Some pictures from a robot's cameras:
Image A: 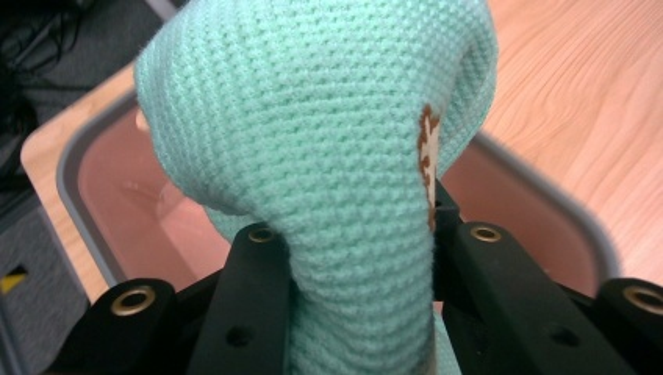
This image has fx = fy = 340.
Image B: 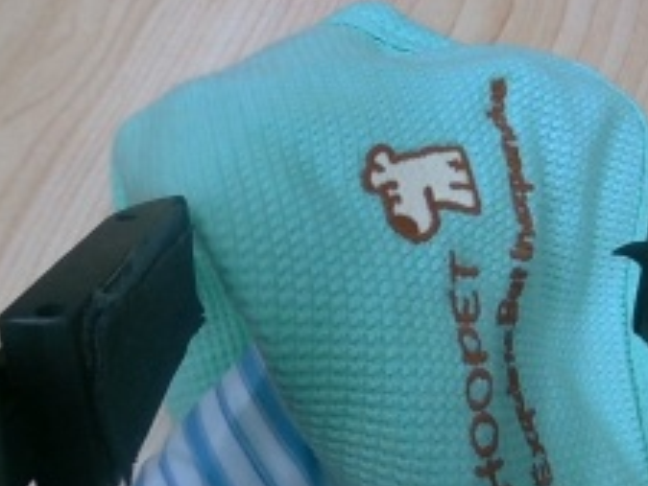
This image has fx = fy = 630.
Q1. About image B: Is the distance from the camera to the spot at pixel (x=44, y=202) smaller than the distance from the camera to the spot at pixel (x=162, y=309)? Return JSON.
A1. {"answer": false}

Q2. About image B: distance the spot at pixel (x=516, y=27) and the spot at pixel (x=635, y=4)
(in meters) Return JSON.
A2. {"answer_m": 0.036}

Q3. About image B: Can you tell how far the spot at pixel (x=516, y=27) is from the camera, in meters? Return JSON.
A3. {"answer_m": 0.182}

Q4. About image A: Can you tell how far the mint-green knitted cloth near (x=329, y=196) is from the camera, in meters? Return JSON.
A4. {"answer_m": 0.066}

